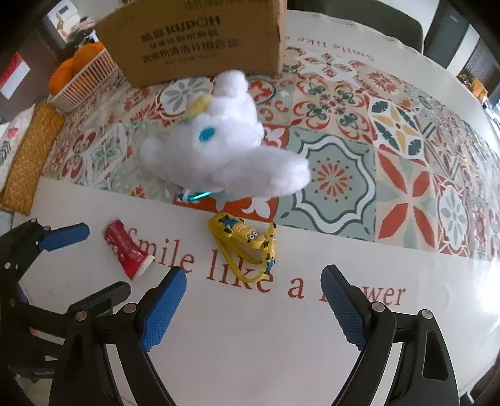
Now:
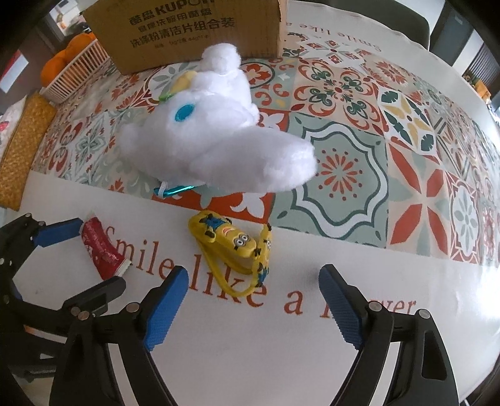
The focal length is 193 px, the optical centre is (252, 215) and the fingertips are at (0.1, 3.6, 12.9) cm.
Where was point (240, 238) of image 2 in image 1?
[252, 233]
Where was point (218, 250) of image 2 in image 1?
[233, 245]
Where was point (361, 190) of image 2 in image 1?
[351, 192]
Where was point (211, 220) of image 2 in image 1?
[227, 220]
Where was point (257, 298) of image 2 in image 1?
[265, 285]
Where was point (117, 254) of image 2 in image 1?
[141, 251]
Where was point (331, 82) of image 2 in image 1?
[326, 97]
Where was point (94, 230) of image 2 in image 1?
[118, 231]
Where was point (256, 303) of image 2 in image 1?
[264, 289]
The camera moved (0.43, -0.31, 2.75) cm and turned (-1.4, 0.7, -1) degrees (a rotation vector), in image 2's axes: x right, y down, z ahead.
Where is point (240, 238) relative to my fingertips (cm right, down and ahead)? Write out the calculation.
In image 1: (252, 233)
Lens distortion: too large to triangulate
Depth by eye ≈ 10.6 cm
Right of the camera = (x − centre x) × depth ÷ focal length = (240 − 252) × 10.6 ÷ 193 = -0.7 cm
Down from the camera = (y − centre y) × depth ÷ focal length = (238 − 215) × 10.6 ÷ 193 = 1.3 cm
Offset = (right, down, depth) − fingertips = (-0.7, 1.3, 10.6) − (0.1, 3.6, 12.9) = (-0.8, -2.3, -2.3) cm
Between the fingers? no
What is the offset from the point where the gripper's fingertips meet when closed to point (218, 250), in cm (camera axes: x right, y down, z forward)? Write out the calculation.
In image 1: (233, 245)
Lens distortion: small
With the camera's turn undone = (233, 245) rotated by (1.4, -0.7, 1) degrees = (230, 240)
Shift in x = 230 − 218 = 12 px
Pixels from centre = 230 − 252 = -22 px
Depth = (focal length × move right − pixels from centre × move ahead) ÷ shift = (193 × 0.43 − (-22) × 2.75) ÷ 12 = (82.99 − (-60.5)) ÷ 12 = 143.49 ÷ 12 = 12.0 cm
Right of the camera ≈ -2.2 cm
Down from the camera ≈ 2.3 cm
Offset = (right, down, depth) − fingertips = (-2.2, 2.3, 12.0) − (0.1, 3.6, 12.9) = (-2.3, -1.3, -0.9) cm
Between the fingers? maybe
